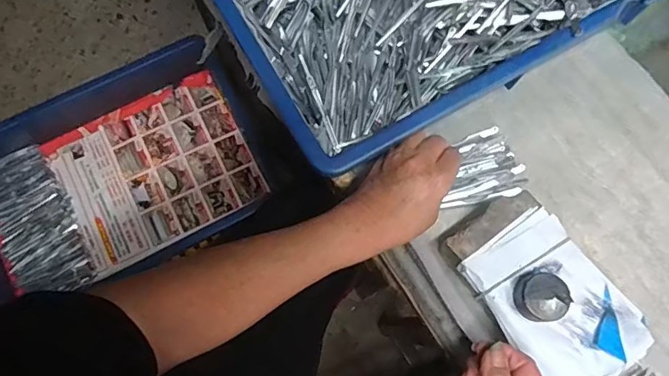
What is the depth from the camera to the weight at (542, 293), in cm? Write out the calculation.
Opposite edges: (512, 297), (572, 297)
Physical size across the line of sight ~ 4.9 cm
Size in the image = 572 - 512 = 60 px
Focal length ~ 480 px
Distance from the camera = focal length * physical size / size in the image = 480 * 4.9 / 60 = 39.2 cm
